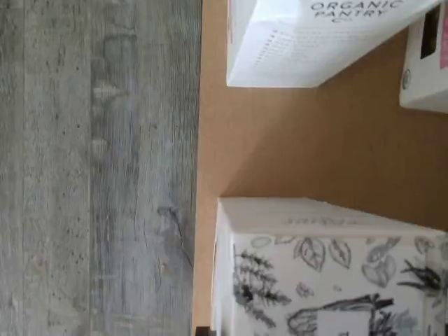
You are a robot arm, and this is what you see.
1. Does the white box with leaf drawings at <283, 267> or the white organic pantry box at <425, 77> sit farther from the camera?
the white organic pantry box
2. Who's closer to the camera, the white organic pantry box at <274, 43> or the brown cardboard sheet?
the white organic pantry box
